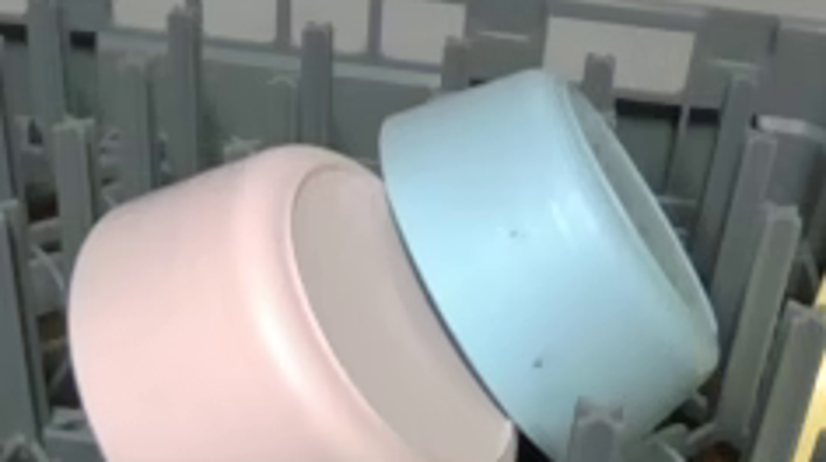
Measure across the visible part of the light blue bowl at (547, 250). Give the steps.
Physical span ~ 10.1 cm
Edge pixels: (466, 92), (636, 433)
Span in pixels = sqrt((636 - 466)**2 + (433 - 92)**2) = 381 px
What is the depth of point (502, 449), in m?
0.267
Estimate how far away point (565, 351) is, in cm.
27.2
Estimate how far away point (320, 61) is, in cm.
44.9
